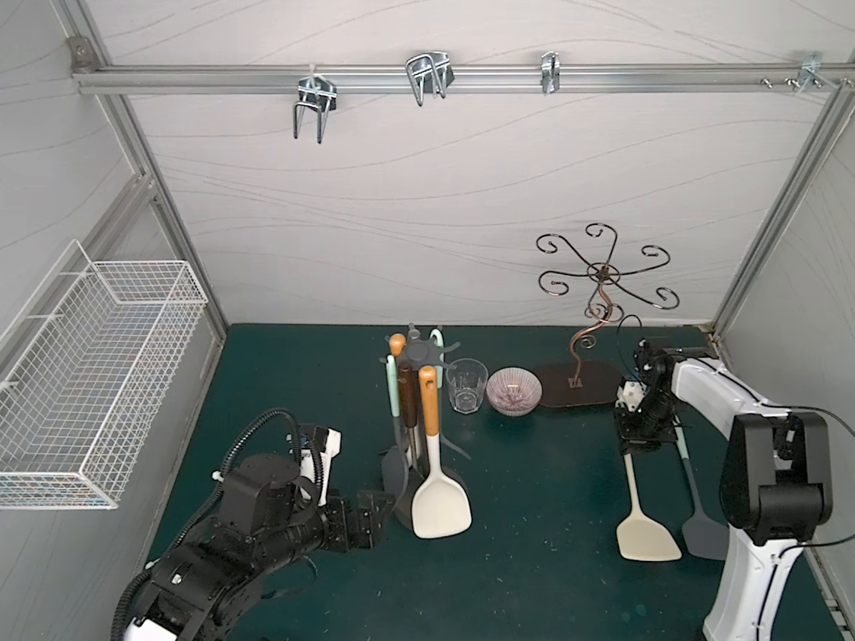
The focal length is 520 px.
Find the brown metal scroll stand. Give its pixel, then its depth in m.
(575, 383), 1.111 m
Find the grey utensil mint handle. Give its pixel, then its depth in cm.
(394, 458), 88.5 cm
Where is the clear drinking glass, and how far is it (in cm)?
(465, 376), 108.5 cm
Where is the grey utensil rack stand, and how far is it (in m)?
(421, 353), 0.648 m
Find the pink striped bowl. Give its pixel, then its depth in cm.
(514, 391), 110.1 cm
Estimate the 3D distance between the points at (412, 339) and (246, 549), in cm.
30.8
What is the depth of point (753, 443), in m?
0.55
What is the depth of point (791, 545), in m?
0.57
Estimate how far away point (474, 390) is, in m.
1.10
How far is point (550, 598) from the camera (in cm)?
85.1
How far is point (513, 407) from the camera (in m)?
1.08
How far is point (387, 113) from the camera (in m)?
0.88
